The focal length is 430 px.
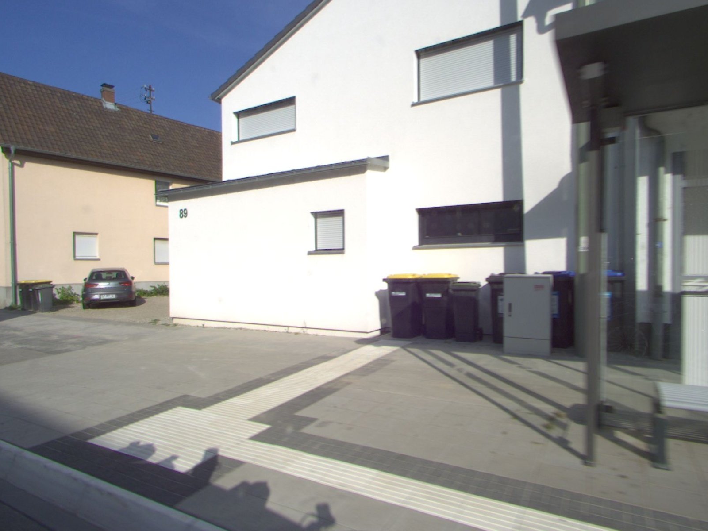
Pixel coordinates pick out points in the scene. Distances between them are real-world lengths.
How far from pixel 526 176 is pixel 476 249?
1.41m

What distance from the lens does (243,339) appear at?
7913 millimetres

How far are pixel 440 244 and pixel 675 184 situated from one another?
3656mm

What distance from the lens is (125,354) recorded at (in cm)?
716

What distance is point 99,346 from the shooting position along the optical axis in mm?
8175

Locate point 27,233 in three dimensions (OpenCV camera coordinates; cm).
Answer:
(-1310, -123, 1749)

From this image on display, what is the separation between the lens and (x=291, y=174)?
8.52 meters

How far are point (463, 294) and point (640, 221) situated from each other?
253 cm

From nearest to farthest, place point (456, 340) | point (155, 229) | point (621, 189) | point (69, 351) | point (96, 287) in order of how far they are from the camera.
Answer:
point (621, 189) → point (456, 340) → point (69, 351) → point (96, 287) → point (155, 229)

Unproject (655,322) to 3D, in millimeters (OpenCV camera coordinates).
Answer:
(3790, 687, 5444)

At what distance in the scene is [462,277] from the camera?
7.70 m

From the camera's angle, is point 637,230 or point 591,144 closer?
point 591,144

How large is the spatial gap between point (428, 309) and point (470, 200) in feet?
6.52

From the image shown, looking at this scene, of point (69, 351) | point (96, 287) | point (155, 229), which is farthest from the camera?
point (155, 229)

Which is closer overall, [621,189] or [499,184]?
[621,189]

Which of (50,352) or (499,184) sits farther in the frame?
(50,352)

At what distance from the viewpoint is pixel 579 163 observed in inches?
263

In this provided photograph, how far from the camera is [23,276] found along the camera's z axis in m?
17.4

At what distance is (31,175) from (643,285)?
21.0 m

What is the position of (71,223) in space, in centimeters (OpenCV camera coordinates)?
(-1212, -171, 1868)

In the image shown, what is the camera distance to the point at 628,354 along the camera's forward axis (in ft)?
18.7

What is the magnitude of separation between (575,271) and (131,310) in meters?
13.4

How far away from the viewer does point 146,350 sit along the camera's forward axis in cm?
744
